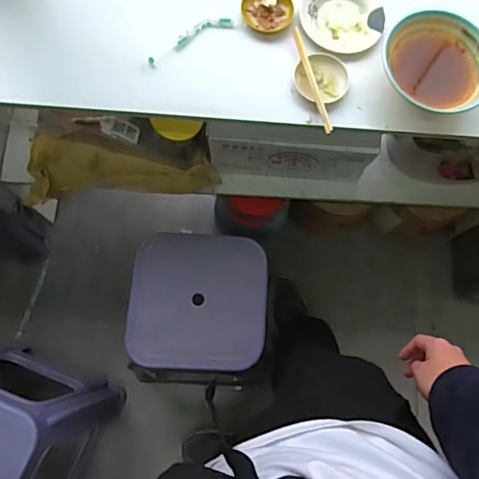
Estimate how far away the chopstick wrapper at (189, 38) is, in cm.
85.5
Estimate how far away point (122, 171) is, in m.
1.07
